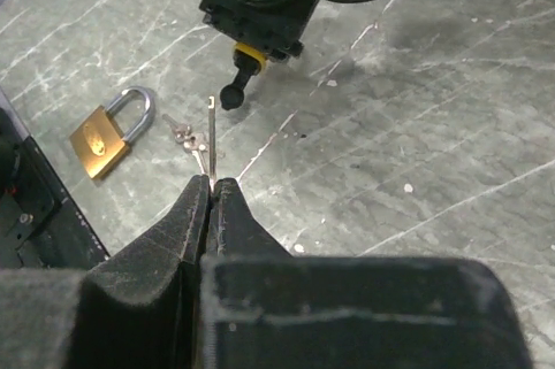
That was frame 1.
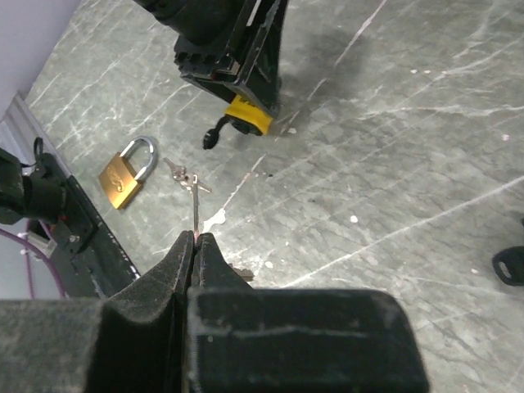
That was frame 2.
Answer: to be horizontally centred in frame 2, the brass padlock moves right.
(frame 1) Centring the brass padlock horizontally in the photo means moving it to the right.
